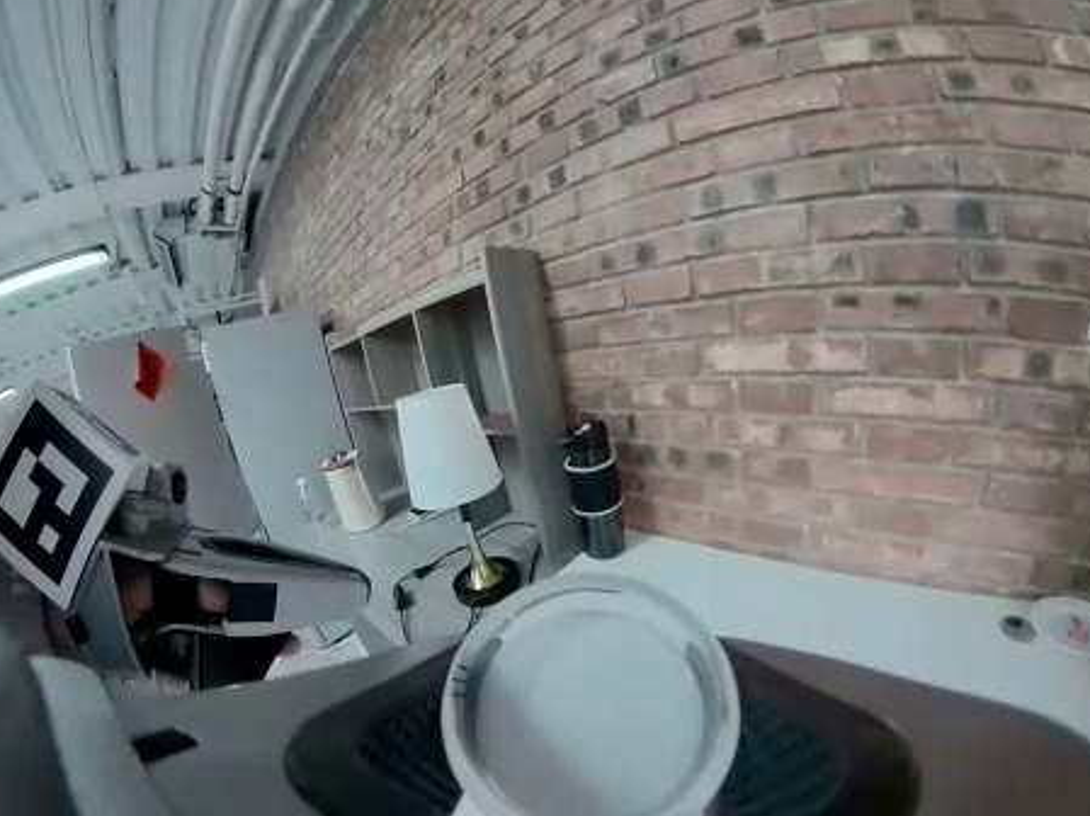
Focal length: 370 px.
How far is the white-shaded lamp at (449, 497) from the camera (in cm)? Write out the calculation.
True size ~ 12.2 cm
Opposite edges: (417, 505), (493, 488)
Apparent size = sqrt((493 - 417)**2 + (505 - 488)**2) = 78 px
Depth = focal length * true size / apparent size = 370 * 12.2 / 78 = 57.9 cm
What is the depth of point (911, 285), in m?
0.34
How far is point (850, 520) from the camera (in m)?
0.48
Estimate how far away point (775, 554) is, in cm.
57.7
